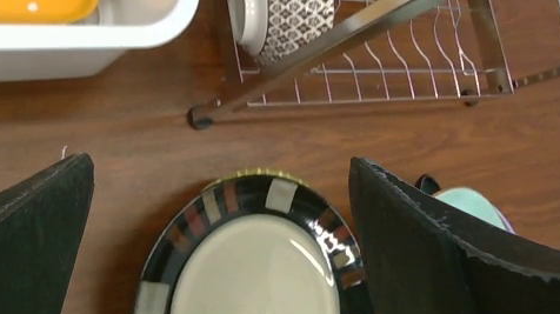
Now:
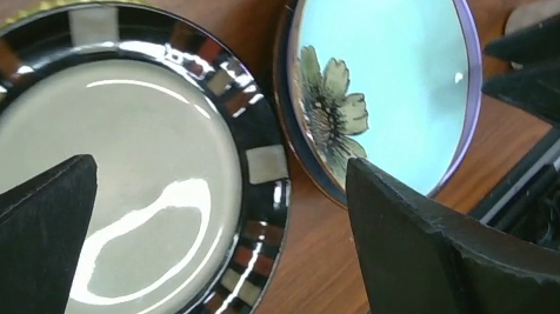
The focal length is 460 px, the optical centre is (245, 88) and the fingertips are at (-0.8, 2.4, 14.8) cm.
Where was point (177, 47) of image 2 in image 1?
[321, 224]
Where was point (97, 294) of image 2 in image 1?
out of view
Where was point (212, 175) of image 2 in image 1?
out of view
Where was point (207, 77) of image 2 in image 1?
[334, 252]
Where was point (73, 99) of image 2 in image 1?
[252, 236]
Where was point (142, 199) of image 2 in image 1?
out of view
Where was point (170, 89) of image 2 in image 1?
[307, 252]
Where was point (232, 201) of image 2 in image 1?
out of view
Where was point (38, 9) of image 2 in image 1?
[255, 172]
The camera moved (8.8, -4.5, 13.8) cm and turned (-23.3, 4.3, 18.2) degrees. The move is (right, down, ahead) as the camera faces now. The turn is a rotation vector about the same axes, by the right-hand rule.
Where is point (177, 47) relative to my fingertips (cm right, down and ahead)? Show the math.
In image 1: (321, 224)
Lens distortion: small
Corrected for the turn = (321, 224) rotated by (23.3, -4.3, -18.2) degrees = (293, 12)
Parallax in x = 293 - 177 = 116 px
Pixels from centre = 293 - 245 = 48 px
Depth = (focal length · move right - pixels from centre · move ahead) / parallax = (460 · 8.8 - 48 · 13.8) / 116 = (4048 - 662.4) / 116 = 3385.6 / 116 = 29.2 cm
Right of the camera = (x - centre x) · depth / focal length = (177 - 245) · 29.2 / 460 = -4.3 cm
Down from the camera = (y - centre y) · depth / focal length = (47 - 88) · 29.2 / 460 = -2.6 cm
Offset = (right, down, depth) - fingertips = (-4.3, -2.6, 29.2) - (-0.8, 2.4, 14.8) = (-3.5, -5.0, 14.4) cm
Would the fingertips close on that exact spot? no
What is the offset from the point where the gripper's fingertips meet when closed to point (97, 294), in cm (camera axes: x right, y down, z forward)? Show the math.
In image 1: out of view, so can't triangulate
Depth ≈ 25.6 cm
Right of the camera = (x - centre x) · depth / focal length = (97 - 245) · 25.6 / 460 = -8.2 cm
Down from the camera = (y - centre y) · depth / focal length = (294 - 88) · 25.6 / 460 = 11.5 cm
Offset = (right, down, depth) - fingertips = (-8.2, 11.5, 25.6) - (-0.8, 2.4, 14.8) = (-7.4, 9.1, 10.8) cm
Would the fingertips close on that exact spot? no
